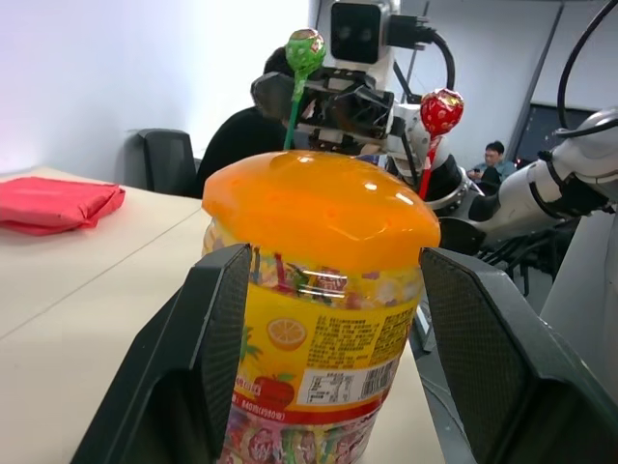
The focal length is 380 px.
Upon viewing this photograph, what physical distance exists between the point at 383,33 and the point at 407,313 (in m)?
0.194

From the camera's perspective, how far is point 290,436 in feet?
0.710

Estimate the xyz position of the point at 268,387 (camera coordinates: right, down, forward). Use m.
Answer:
(-0.021, 0.082, 0.205)

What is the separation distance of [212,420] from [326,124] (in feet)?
0.721

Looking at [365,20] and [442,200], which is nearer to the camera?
[365,20]

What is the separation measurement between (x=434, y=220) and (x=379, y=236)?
0.145ft

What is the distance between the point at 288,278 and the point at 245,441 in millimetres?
113

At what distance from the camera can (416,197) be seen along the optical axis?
214mm

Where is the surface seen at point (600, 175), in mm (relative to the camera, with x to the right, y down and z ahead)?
(251, -50, 324)

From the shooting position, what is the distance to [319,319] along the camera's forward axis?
18.9 cm

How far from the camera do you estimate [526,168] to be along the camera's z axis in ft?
1.306

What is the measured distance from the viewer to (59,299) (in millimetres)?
395

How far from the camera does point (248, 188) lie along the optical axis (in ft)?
0.671

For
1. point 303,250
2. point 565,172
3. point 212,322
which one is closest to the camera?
point 212,322

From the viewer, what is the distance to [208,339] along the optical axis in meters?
0.065

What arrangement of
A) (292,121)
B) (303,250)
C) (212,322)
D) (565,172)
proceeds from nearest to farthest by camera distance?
(212,322) → (303,250) → (292,121) → (565,172)

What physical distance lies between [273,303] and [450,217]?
307mm

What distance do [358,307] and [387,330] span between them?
2.6 centimetres

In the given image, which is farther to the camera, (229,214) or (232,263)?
(229,214)

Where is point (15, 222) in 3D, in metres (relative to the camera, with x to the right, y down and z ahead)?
(-0.419, -0.016, 0.541)

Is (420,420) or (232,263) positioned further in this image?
(420,420)

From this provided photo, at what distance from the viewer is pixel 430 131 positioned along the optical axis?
0.261m

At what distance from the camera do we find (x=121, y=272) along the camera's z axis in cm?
47.0
